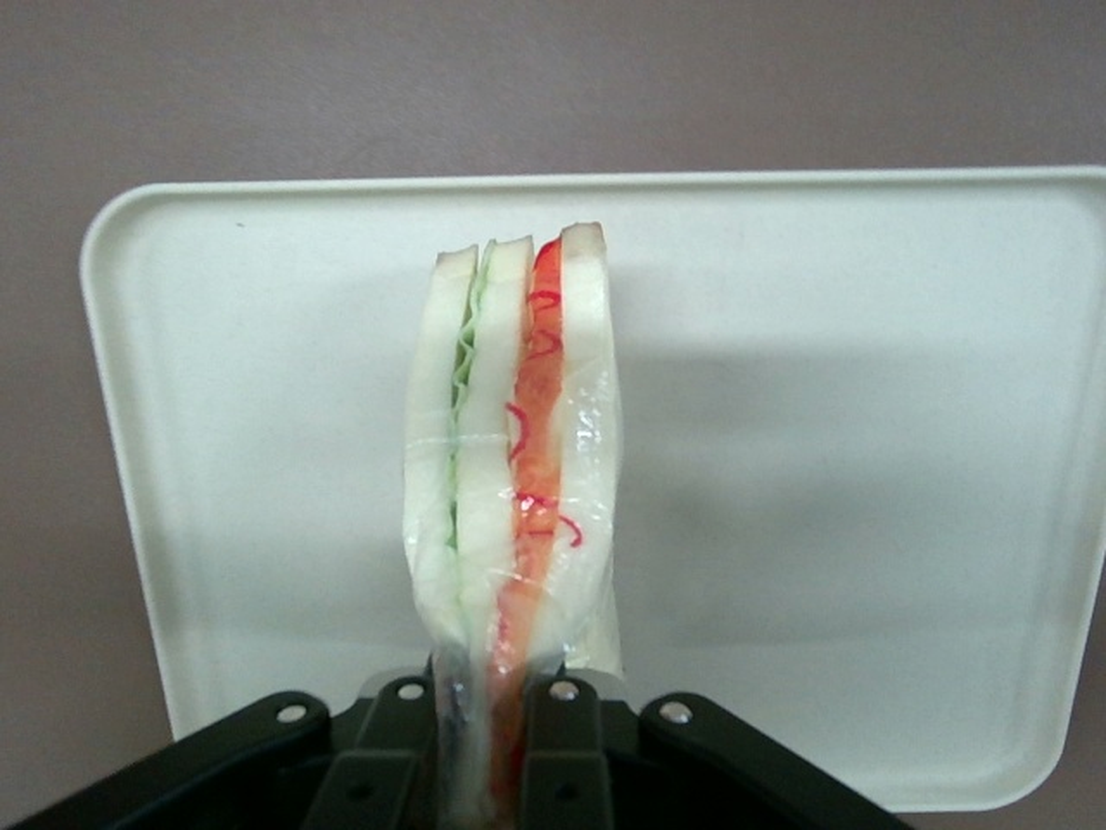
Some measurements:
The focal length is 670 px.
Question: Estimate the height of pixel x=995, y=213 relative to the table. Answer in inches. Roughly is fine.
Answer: 0 inches

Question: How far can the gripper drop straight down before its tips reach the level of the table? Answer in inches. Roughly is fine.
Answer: 4 inches

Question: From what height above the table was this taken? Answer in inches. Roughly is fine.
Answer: 10 inches

